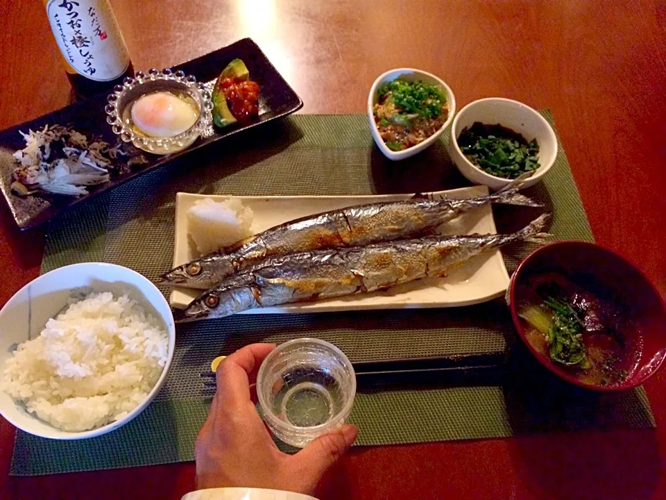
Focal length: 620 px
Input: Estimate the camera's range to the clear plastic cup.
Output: Its depth is about 429 mm.
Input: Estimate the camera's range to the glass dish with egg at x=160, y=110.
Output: Approximately 538 mm.
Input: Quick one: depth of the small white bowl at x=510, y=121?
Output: Roughly 542 mm from the viewpoint.
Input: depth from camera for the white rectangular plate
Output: Approximately 476 mm.
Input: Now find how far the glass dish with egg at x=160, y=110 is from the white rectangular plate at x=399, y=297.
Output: 262 mm
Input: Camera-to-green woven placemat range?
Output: It's 473 mm away.
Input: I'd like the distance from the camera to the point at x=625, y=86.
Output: Somewhere near 618 mm.
